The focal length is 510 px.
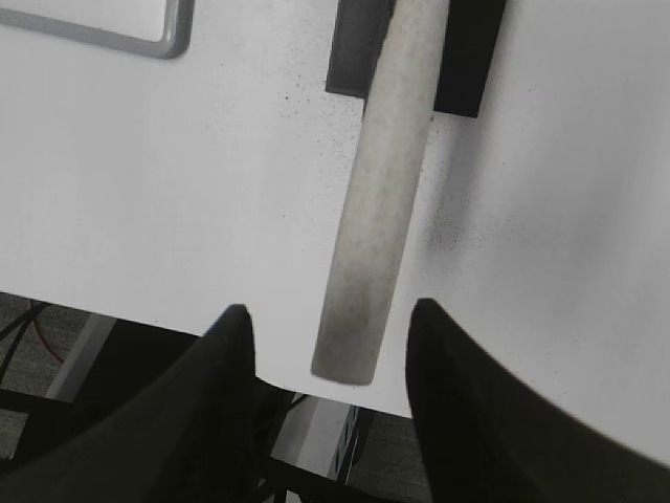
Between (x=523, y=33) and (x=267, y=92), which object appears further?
(x=267, y=92)

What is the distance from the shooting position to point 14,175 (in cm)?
31.0

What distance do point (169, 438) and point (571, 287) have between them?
26.3cm

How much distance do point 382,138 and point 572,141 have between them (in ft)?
0.559

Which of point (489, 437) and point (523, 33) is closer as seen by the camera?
point (489, 437)

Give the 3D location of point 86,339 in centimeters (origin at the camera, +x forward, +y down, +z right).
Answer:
(78.1, 16.1, -37.8)

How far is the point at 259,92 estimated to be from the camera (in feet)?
0.906

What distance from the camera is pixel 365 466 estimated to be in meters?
1.322

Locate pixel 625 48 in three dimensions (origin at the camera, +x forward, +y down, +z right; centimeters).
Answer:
(24.5, -8.7, 13.7)

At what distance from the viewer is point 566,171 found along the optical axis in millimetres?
266

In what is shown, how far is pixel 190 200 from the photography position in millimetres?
300

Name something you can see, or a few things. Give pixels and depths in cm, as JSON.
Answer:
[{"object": "knife", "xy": [379, 210], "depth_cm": 13.4}]

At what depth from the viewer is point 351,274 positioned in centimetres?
13.8

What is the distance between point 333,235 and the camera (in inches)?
11.58

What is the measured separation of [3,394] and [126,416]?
1.766 ft

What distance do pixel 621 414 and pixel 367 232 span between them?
256 mm

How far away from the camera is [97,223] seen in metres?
0.312

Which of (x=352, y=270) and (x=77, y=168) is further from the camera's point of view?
(x=77, y=168)
